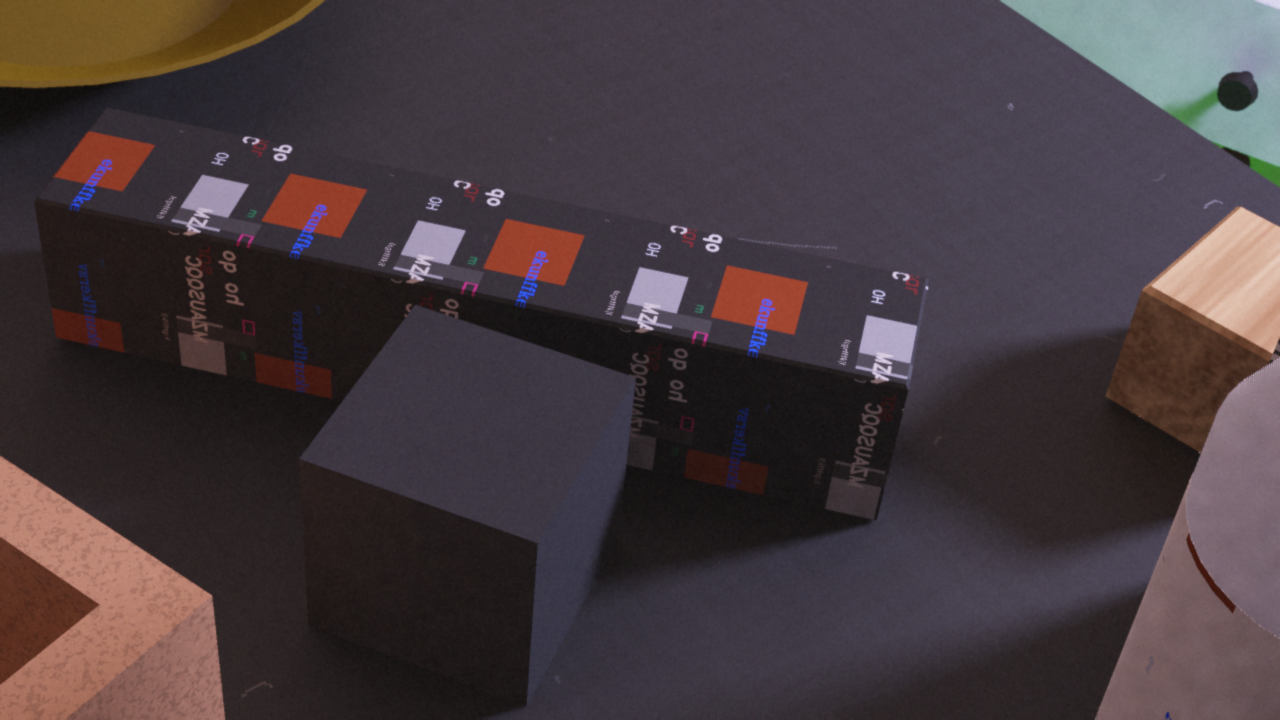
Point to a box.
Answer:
(579, 282)

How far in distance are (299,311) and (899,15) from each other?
251mm

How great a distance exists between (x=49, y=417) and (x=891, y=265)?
0.725ft

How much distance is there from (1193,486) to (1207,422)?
0.149 meters

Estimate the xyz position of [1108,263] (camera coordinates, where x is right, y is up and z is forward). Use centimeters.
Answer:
(12.8, 2.6, 53.2)

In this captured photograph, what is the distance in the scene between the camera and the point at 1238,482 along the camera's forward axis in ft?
1.020

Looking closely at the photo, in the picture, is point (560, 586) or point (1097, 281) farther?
point (1097, 281)

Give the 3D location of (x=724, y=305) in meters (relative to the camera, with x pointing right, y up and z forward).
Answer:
(0.019, 0.012, 0.439)

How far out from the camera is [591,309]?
17.09 inches

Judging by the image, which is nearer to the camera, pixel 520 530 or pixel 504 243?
pixel 520 530

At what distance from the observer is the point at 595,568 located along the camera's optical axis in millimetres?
429

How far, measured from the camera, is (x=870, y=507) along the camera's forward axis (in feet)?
1.478

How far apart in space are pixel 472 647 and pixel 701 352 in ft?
0.274

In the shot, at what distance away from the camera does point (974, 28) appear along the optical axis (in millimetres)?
614

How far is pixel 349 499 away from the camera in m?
0.385

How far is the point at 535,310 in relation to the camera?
43.4cm

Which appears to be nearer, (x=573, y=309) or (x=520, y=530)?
(x=520, y=530)

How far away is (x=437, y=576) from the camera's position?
0.390 metres
